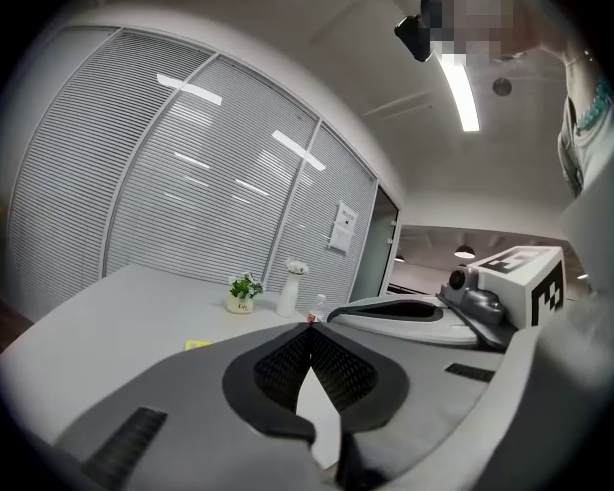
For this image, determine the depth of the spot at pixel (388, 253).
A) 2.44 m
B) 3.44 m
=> A
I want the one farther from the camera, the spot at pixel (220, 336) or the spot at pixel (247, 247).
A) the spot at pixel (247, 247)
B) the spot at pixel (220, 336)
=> A
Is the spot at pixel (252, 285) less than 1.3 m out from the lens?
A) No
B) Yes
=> B
